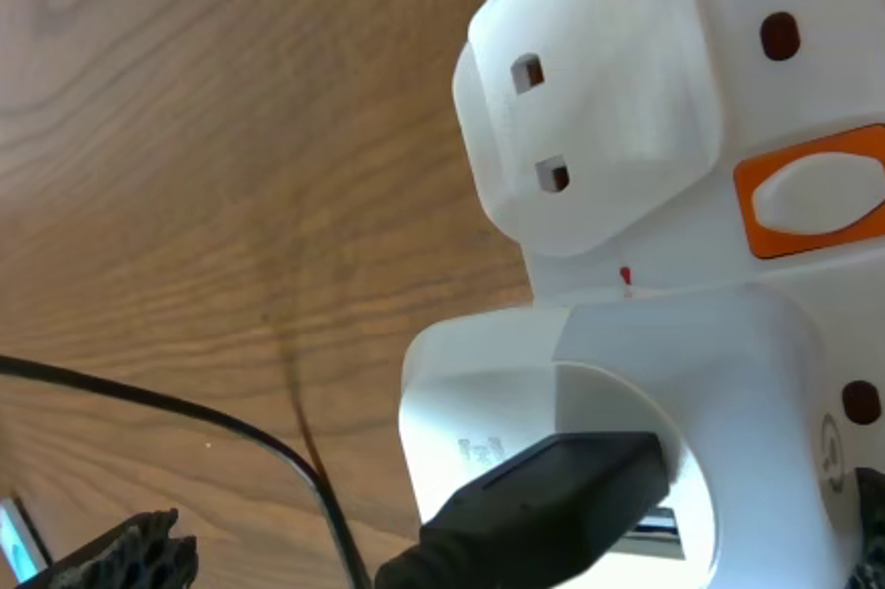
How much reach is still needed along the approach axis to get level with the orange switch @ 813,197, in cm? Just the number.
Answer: 2.3
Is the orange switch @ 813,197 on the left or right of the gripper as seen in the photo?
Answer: right
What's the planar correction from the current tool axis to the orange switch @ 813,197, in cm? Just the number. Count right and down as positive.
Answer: 4.9, -4.6
